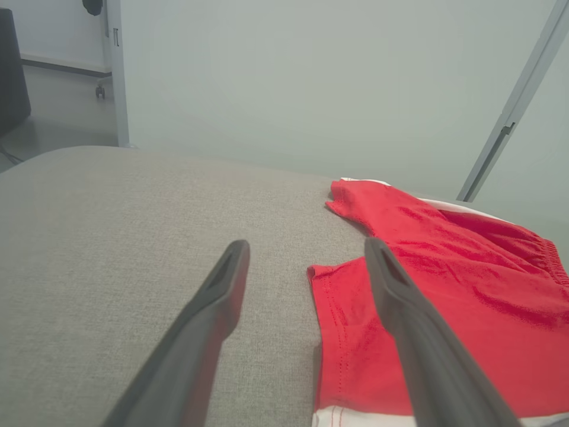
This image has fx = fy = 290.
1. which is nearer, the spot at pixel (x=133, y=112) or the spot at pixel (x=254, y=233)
The spot at pixel (x=254, y=233).
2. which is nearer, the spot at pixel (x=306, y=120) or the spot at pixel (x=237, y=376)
The spot at pixel (x=237, y=376).
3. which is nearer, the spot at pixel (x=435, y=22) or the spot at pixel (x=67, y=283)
The spot at pixel (x=67, y=283).
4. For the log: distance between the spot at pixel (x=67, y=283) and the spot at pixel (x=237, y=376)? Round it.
Around 15 centimeters.
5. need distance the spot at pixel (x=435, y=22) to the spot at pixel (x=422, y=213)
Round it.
Around 49 centimeters.
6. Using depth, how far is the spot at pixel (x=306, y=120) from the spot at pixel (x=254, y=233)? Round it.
Around 47 centimeters.
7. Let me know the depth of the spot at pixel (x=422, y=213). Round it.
Around 39 centimeters.
